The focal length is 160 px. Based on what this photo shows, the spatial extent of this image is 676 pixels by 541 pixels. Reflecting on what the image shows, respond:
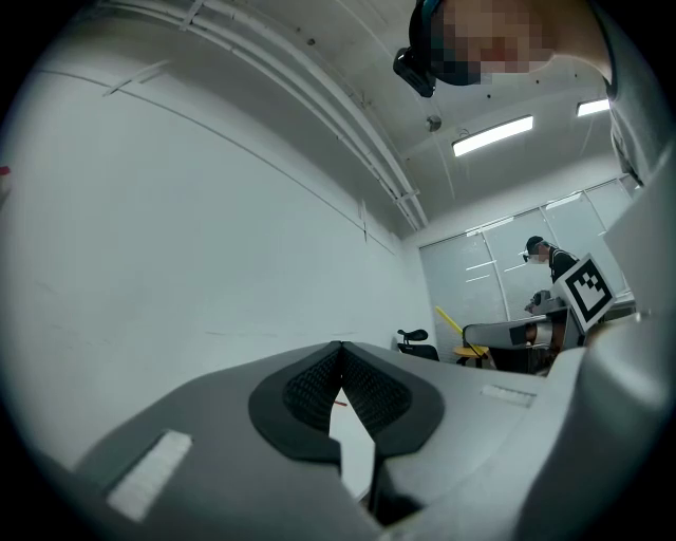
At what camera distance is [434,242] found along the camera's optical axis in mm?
2368

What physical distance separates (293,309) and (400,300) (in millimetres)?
1592

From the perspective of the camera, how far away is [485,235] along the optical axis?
6.142ft

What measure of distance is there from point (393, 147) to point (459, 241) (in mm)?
1693

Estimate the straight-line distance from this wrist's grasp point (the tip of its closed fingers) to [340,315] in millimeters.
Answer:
1013

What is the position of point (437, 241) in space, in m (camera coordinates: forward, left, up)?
(2.339, -1.608, 0.453)

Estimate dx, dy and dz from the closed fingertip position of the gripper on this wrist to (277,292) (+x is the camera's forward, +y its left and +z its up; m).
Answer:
(0.668, 0.323, -0.064)

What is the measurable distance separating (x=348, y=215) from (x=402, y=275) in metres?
1.34

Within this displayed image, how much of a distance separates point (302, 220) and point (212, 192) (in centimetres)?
56.5

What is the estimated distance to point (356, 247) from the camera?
1477 mm

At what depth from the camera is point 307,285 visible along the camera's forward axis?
3.087 feet

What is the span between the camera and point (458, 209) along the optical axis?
86.56 inches

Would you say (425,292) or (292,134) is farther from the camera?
(425,292)

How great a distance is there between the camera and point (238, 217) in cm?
70.1

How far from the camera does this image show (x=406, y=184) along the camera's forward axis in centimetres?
171.6

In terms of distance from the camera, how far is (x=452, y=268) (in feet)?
6.96

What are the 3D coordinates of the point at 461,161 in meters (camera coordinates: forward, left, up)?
(2.009, -2.076, 1.844)

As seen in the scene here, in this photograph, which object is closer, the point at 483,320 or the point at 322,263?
the point at 322,263

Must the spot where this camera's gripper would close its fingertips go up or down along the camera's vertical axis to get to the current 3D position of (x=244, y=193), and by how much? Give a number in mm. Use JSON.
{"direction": "up", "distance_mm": 465}

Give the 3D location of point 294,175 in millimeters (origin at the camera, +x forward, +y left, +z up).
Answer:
(1066, 334, 696)

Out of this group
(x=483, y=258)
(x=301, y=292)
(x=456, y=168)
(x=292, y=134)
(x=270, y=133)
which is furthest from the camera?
(x=456, y=168)

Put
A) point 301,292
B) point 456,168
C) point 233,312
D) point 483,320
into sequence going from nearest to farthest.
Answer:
point 233,312 < point 301,292 < point 483,320 < point 456,168

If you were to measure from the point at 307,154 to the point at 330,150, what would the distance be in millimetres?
533

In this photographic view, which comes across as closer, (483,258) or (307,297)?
(307,297)

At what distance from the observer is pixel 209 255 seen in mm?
568

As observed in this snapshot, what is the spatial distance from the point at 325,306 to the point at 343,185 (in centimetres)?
139.2

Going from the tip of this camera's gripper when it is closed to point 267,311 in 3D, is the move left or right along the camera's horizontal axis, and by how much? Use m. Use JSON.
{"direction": "left", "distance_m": 0.349}
